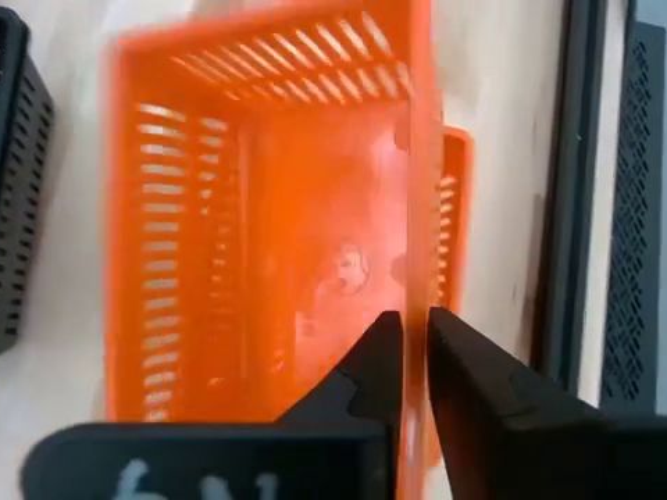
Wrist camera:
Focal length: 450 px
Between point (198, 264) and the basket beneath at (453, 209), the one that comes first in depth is point (198, 264).
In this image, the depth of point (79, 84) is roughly 25.7 centimeters.
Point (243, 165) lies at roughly 19.5 centimeters from the camera.
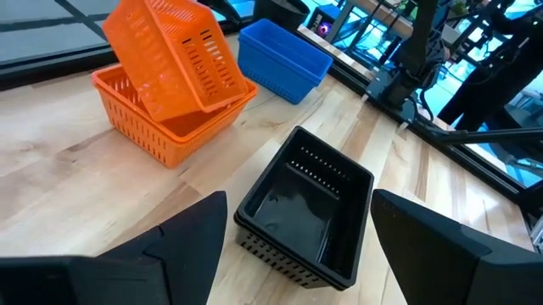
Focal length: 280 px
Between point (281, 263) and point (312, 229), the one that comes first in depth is point (281, 263).
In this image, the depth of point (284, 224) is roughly 30.2 centimeters.
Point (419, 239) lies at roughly 7.7 centimeters from the camera.
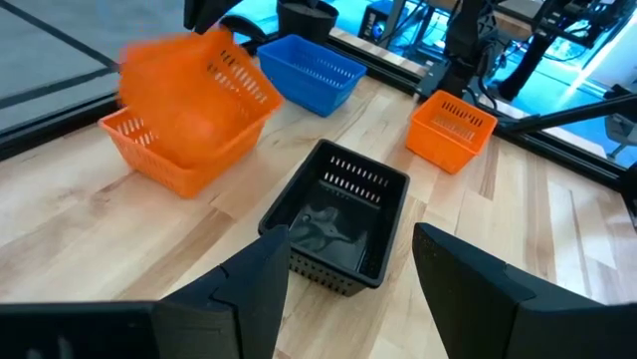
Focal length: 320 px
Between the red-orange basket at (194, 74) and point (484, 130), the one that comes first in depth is the red-orange basket at (194, 74).
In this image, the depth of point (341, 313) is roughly 29.5 centimeters.
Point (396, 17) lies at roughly 173.9 centimeters from the camera.
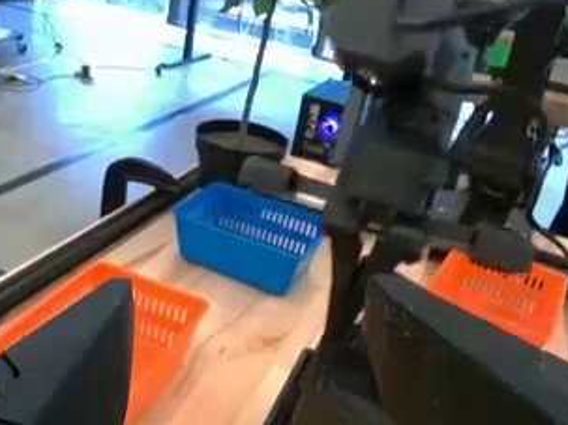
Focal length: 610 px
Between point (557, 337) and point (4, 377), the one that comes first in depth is point (4, 377).
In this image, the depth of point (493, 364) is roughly 7.6 centimeters.
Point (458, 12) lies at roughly 32.8 centimeters from the camera.
